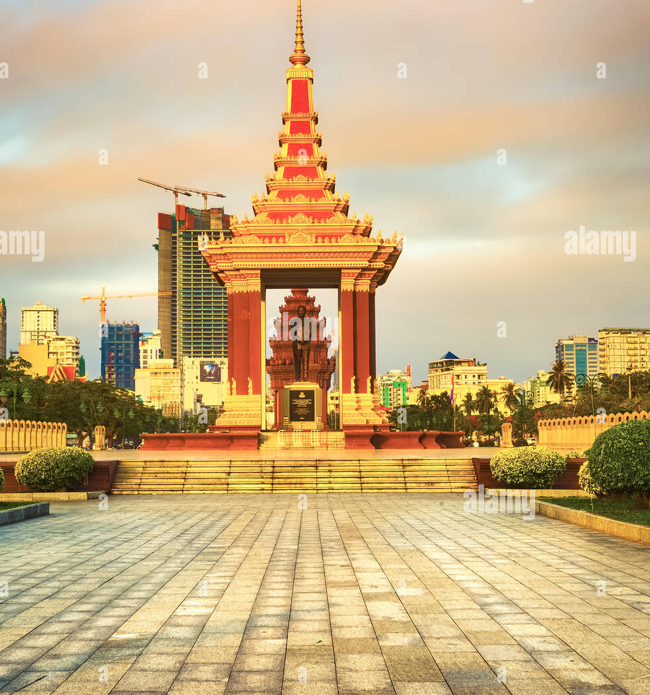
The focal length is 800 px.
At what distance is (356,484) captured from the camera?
23765 mm

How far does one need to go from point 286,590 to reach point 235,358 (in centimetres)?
3161

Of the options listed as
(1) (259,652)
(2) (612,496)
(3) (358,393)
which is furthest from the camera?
(3) (358,393)

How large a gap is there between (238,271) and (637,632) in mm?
33903

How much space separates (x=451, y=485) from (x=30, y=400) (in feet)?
153

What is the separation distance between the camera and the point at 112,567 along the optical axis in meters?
10.6

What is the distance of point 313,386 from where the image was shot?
4491cm

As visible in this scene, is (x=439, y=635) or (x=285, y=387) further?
(x=285, y=387)

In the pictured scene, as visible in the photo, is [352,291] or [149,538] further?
[352,291]

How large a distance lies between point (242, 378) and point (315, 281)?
6.97 meters

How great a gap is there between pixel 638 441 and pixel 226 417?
999 inches

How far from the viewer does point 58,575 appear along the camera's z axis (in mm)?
10059

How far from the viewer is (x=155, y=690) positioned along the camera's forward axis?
551cm

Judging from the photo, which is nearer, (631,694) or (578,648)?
(631,694)

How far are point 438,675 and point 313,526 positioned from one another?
378 inches

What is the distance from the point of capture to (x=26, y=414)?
201 ft

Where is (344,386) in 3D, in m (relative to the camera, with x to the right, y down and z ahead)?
(0.95, 1.86, 38.86)

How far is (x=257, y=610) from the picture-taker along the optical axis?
26.5ft

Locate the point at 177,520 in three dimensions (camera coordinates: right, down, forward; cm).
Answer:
(-306, 359, 1649)

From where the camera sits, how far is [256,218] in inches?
1573

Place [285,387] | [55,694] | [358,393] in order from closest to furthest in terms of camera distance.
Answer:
[55,694]
[358,393]
[285,387]

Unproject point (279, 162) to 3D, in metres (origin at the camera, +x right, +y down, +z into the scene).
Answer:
(-2.43, -9.91, 43.03)

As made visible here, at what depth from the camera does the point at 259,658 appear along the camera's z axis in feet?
20.8
